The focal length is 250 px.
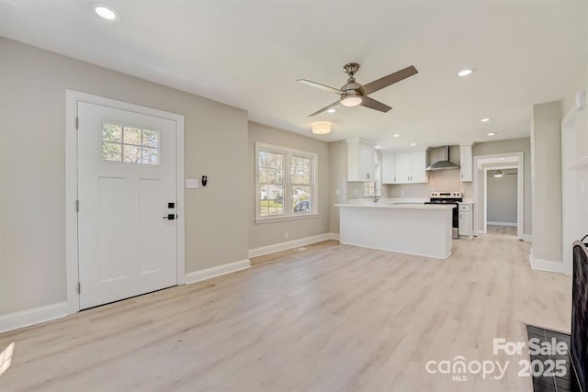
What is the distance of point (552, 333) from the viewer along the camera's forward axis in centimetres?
206

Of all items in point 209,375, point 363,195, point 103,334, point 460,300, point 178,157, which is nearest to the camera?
point 209,375

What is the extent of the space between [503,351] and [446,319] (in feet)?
1.64

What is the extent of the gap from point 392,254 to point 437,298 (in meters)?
2.03

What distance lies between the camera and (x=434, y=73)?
2.85 m

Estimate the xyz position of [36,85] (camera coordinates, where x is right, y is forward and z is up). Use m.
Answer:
(-2.44, 2.35, 1.04)

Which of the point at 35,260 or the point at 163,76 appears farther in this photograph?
the point at 163,76

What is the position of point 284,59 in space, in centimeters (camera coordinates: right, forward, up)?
(-10, 256, 141)

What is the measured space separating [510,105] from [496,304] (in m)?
3.10

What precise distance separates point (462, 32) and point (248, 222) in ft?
12.4

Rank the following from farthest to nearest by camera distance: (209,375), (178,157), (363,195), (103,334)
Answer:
(363,195) → (178,157) → (103,334) → (209,375)

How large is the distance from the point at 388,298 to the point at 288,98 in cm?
291

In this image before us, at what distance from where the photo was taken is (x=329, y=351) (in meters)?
1.89

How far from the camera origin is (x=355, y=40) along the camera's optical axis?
7.32 feet

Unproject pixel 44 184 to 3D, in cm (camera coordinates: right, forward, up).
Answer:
(-239, 238, 11)

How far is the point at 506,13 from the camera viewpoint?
1.91 meters

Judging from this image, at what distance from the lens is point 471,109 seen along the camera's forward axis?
13.4ft

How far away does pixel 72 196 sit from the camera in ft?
8.28

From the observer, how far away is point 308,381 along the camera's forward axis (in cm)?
159

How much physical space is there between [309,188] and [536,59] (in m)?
4.36

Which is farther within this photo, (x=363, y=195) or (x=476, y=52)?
(x=363, y=195)

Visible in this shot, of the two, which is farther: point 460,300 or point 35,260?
point 460,300

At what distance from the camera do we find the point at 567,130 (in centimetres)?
347
